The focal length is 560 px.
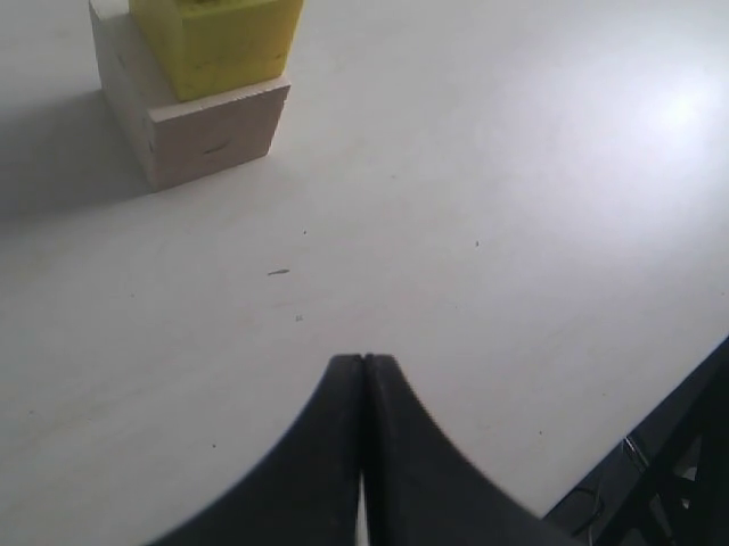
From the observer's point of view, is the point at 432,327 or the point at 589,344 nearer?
the point at 432,327

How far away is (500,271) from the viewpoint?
1.365 feet

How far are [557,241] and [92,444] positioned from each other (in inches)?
13.66

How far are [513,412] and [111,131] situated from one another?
0.32m

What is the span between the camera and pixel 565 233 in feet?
1.48

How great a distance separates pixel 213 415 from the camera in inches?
12.47

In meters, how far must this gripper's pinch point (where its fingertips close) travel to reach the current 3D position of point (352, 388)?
0.02

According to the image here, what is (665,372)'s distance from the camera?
431 millimetres

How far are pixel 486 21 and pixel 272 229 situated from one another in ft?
0.97

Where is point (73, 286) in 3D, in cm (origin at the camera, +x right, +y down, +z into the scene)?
(-16.3, 2.2, 31.8)

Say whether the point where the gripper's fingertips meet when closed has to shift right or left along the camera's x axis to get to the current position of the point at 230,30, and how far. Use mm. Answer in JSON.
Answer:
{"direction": "left", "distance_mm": 62}

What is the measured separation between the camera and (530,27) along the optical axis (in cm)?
52.6

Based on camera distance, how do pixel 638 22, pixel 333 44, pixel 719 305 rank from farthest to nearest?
pixel 638 22 > pixel 719 305 > pixel 333 44

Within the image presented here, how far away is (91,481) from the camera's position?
28.7 centimetres

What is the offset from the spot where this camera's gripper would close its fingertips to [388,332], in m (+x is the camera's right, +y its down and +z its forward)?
(0.016, 0.024, 0.250)

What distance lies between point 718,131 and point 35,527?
63.7 cm

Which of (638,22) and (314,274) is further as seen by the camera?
(638,22)

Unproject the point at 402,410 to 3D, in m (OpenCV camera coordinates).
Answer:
(0.007, 0.026, 0.091)

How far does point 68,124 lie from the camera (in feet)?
1.15

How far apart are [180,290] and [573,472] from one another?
0.28 metres

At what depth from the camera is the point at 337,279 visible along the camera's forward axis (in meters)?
0.37

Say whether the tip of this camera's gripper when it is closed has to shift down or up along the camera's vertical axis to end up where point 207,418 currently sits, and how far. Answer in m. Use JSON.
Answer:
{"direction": "down", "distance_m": 0.064}

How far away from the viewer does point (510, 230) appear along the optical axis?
433mm

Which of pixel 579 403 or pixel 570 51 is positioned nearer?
pixel 579 403

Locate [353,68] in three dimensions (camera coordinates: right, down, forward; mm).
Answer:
(-7, -141, 441)

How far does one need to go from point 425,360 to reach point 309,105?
20.2cm

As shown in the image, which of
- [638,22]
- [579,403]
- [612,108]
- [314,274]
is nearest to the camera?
[314,274]
